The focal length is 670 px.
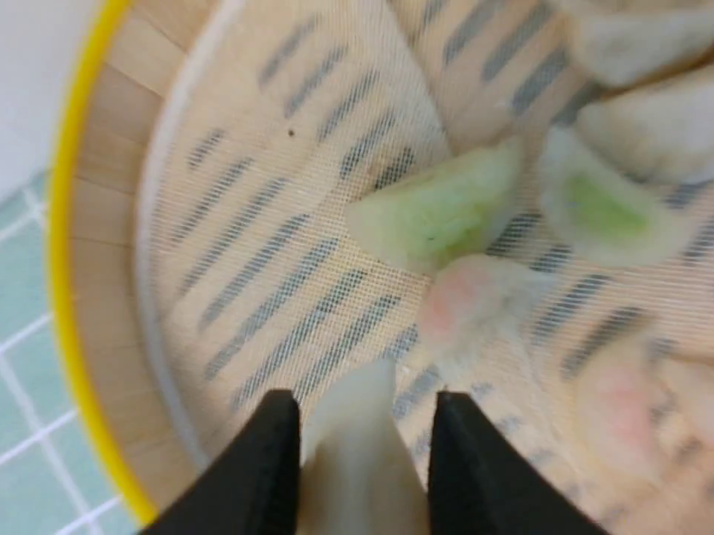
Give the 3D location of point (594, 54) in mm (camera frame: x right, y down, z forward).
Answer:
(69, -62, 199)

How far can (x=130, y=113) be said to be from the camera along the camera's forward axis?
8.44 inches

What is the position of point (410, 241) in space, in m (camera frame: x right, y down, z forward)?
(0.017, -0.008, 0.213)

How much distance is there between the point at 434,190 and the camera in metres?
0.200

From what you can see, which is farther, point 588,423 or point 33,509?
point 33,509

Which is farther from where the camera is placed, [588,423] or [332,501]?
[588,423]

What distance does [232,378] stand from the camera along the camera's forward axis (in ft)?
0.758

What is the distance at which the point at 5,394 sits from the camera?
0.283m

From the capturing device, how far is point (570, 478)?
21.2 centimetres

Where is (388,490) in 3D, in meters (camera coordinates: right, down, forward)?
(0.005, 0.036, 0.109)

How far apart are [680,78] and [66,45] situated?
0.628 ft

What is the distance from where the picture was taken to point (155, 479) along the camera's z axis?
20.1 cm

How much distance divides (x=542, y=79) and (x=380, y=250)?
0.073m

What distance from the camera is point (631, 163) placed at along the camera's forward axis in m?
0.194

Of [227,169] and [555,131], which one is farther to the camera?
[227,169]

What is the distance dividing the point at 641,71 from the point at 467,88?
5.0 centimetres

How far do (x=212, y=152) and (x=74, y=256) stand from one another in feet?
0.191

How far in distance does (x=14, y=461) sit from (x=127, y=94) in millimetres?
169

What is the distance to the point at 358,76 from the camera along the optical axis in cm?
22.3

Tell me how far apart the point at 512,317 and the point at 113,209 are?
0.132 meters

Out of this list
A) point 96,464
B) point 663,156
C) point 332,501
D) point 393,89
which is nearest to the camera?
point 332,501

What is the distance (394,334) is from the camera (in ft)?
0.727

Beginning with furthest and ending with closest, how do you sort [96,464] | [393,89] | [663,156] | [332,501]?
[96,464]
[393,89]
[663,156]
[332,501]
